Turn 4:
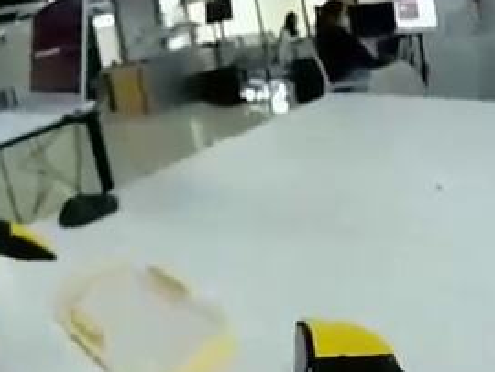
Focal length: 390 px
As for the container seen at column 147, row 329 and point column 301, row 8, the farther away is point column 301, row 8.
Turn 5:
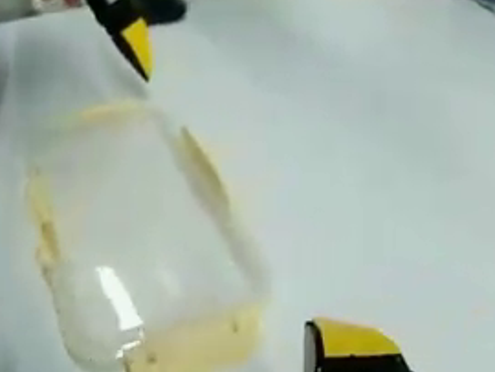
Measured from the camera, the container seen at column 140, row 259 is 0.2 metres away.
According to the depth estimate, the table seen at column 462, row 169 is 0.3 metres from the camera.
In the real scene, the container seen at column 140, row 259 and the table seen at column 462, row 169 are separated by 0.3 metres, point to point.
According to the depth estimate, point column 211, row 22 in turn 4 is 4.8 metres from the camera.
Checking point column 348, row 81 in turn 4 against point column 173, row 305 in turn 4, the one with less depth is point column 173, row 305 in turn 4.
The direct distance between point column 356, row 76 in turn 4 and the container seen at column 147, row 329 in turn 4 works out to 2.4 metres.
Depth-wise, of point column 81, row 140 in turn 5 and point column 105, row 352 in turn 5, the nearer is point column 105, row 352 in turn 5.
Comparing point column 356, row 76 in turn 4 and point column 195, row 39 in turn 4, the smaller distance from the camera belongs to point column 356, row 76 in turn 4.
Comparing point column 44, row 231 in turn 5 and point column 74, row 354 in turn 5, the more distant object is point column 44, row 231 in turn 5.
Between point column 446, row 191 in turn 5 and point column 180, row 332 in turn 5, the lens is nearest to point column 180, row 332 in turn 5.
